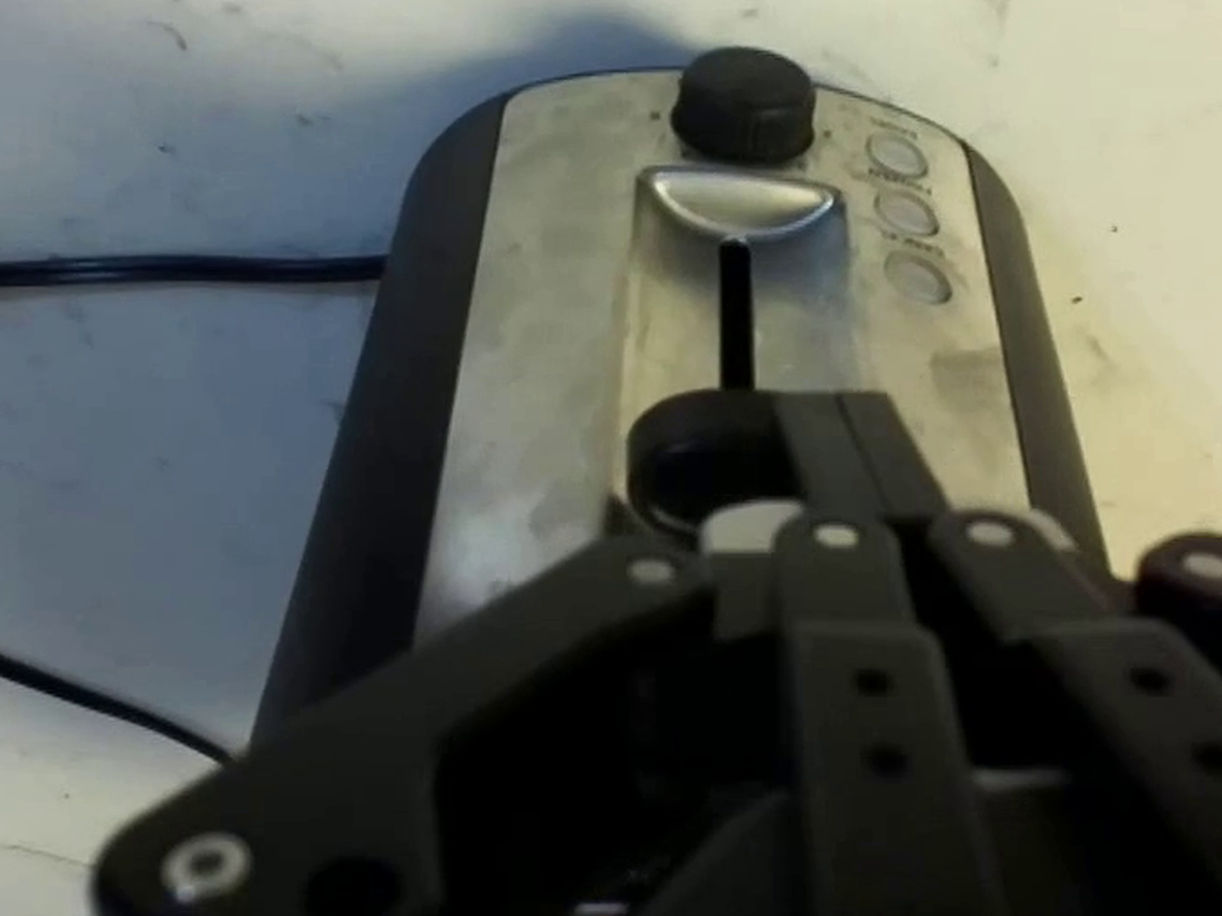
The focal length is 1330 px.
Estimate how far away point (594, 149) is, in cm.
26.6
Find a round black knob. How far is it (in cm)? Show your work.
Location: (746, 89)
Opposite edges: (678, 96), (812, 115)
Apparent size = sqrt((812 - 678)^2 + (115 - 96)^2) = 135 px
Actual size: about 2.7 cm
Depth = focal length * actual size / apparent size = 1330 * 2.7 / 135 = 26.6 cm
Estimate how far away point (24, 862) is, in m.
0.566
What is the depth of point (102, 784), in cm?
52.9
